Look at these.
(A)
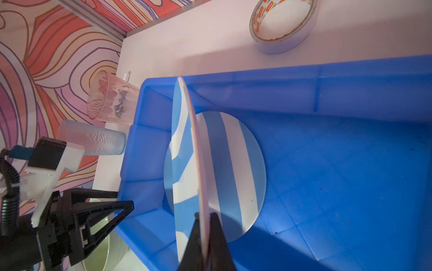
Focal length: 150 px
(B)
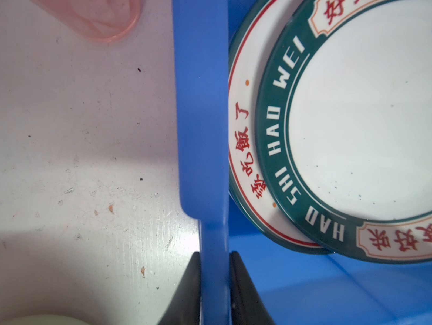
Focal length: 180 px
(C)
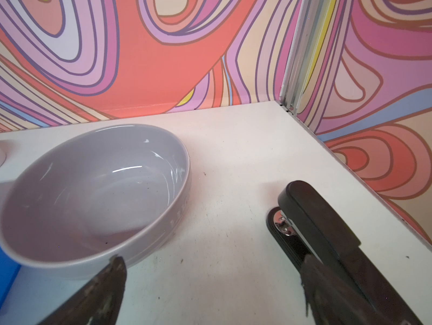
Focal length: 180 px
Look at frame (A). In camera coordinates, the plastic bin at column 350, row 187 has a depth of 165mm.
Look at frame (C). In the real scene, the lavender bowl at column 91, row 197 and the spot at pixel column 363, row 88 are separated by 426mm, point to point.
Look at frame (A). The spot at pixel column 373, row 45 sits 174mm from the camera.
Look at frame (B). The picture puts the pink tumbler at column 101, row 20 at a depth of 136mm.
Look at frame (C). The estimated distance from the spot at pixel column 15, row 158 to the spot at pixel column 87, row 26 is 232mm.
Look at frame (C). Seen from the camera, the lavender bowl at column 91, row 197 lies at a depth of 230mm.
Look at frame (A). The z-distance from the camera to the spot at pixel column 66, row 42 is 492mm.
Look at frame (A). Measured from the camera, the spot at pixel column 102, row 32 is 566mm away.
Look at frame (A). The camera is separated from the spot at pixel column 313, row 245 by 176mm.
